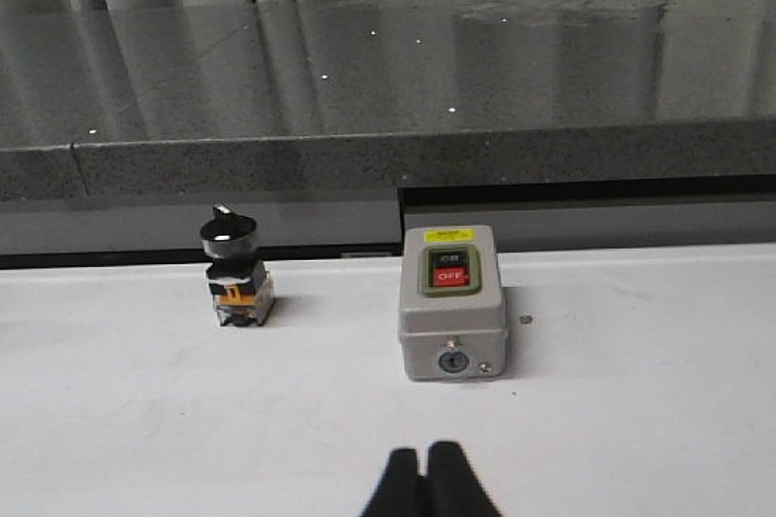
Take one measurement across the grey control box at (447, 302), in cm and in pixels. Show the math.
Physical span ≈ 5.5 cm
Edge pixels: (401, 304), (504, 301)
Span in pixels = √((504 - 401)² + (304 - 301)²) = 103 px
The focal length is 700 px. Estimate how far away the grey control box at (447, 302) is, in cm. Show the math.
Depth = focal length · physical span / span in pixels = 700 · 5.5 / 103 = 37.4 cm
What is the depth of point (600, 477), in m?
0.326
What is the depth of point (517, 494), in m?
0.320
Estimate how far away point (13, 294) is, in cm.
51.1
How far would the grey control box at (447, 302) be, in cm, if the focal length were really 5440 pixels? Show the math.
Depth = focal length · physical span / span in pixels = 5440 · 5.5 / 103 = 290.5 cm
